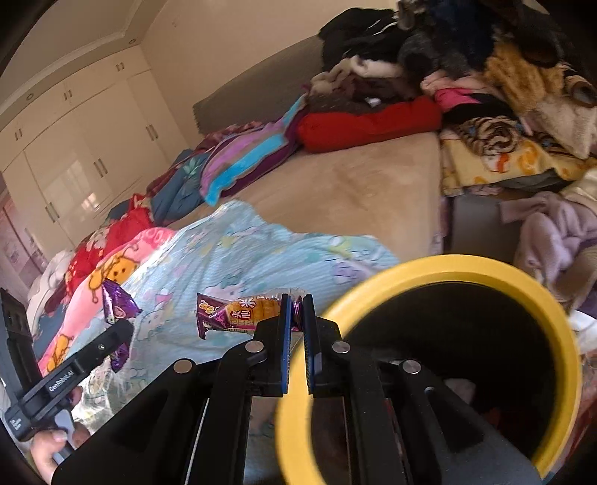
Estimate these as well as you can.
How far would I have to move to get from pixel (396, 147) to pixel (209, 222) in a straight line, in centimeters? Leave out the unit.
58.0
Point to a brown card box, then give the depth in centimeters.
No brown card box in this image
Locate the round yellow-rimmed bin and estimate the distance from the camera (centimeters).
(466, 267), 18.3 cm
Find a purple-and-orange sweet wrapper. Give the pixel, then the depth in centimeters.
(238, 313), 13.3 cm
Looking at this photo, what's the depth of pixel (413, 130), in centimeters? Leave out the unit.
59.9
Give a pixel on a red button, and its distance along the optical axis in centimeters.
Not in the image
